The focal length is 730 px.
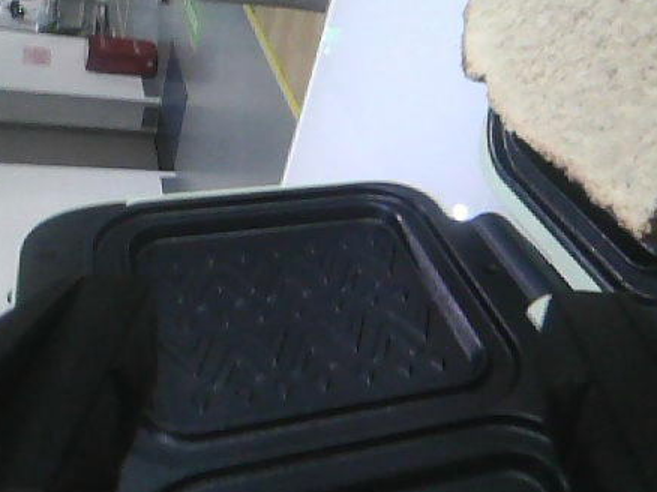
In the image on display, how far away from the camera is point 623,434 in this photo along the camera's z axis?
8.1 centimetres

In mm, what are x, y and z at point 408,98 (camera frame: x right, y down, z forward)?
(56, -102, 502)

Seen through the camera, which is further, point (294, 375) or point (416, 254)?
point (416, 254)

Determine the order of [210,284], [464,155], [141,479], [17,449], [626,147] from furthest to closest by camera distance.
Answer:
[464,155] > [210,284] > [626,147] > [141,479] > [17,449]

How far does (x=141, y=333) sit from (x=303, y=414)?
0.419 feet

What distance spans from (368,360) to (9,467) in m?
0.175

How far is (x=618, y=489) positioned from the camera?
0.077 meters

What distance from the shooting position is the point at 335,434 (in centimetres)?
22.1

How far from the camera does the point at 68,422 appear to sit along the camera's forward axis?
0.271ft

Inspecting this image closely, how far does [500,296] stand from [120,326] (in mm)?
188

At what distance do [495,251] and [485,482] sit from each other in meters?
0.099

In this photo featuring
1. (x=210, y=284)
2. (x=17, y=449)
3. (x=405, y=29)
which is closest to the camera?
(x=17, y=449)

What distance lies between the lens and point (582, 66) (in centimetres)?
25.1

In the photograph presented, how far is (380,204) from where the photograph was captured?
0.307m

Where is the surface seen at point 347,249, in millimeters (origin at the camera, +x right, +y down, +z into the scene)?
(7, 1, 293)

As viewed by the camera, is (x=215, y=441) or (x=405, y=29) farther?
(x=405, y=29)

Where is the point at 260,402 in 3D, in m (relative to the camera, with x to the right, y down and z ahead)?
(-0.021, 0.047, 0.230)

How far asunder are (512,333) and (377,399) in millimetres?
53

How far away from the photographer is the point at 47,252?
0.265m

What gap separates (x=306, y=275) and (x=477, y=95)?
0.200 meters

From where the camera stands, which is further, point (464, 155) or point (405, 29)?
point (405, 29)

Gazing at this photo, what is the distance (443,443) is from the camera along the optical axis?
0.219m

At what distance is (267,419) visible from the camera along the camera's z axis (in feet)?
0.738
